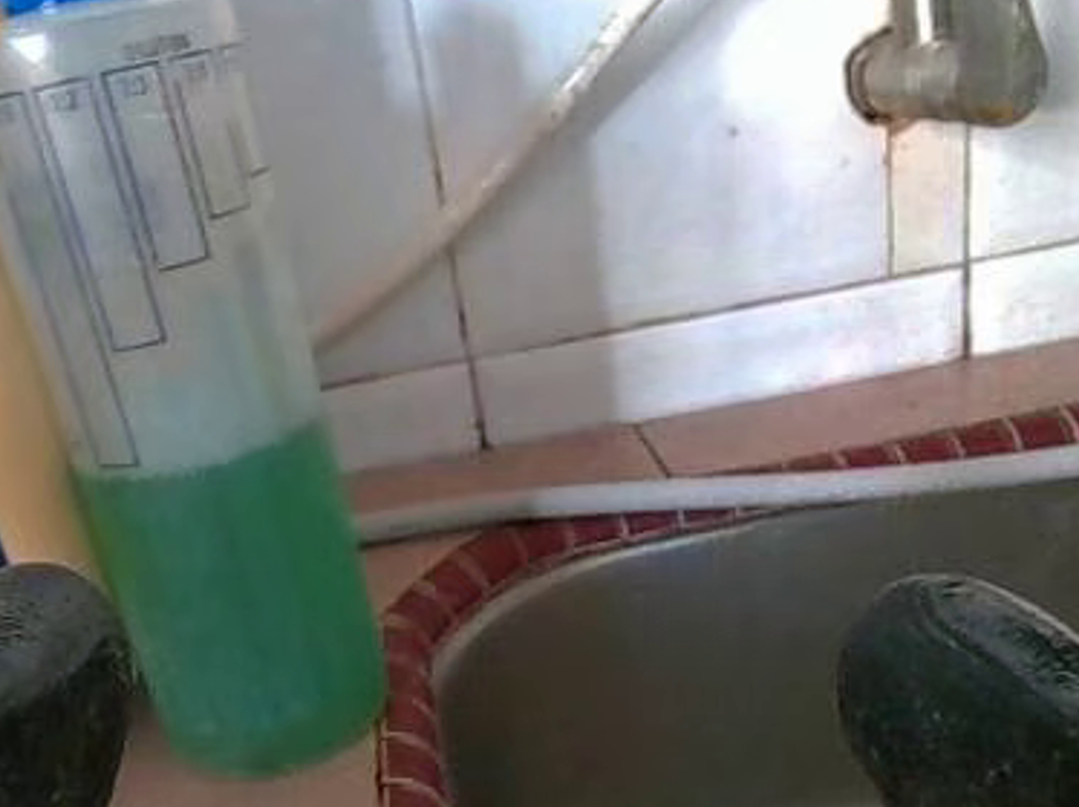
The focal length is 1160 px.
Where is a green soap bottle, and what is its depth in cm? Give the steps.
Pixel: (197, 413)
Edge pixels: (39, 343), (287, 275)
Span in the image = √((287 - 39)² + (343 - 275)²) = 257 px
Physical span ≈ 5.3 cm
Distance = focal length · physical span / span in the image = 1160 · 5.3 / 257 = 23.9 cm
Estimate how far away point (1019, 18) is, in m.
0.332
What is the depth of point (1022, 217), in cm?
42.6
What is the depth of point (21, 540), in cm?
25.8
